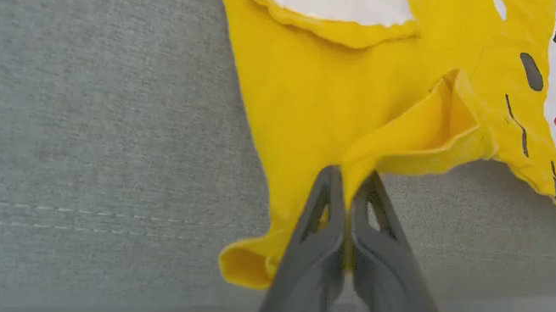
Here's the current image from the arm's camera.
Which is at a greater distance from the camera, the surface at (x=343, y=6) or the surface at (x=58, y=210)?

The surface at (x=343, y=6).

Along the viewing direction, how far away is the surface at (x=203, y=249)? A rough figure will do.

Approx. 0.19 meters.

Can you tell if the surface at (x=15, y=189) is more than 0.07 meters away from the camera? (yes/no)

Yes.

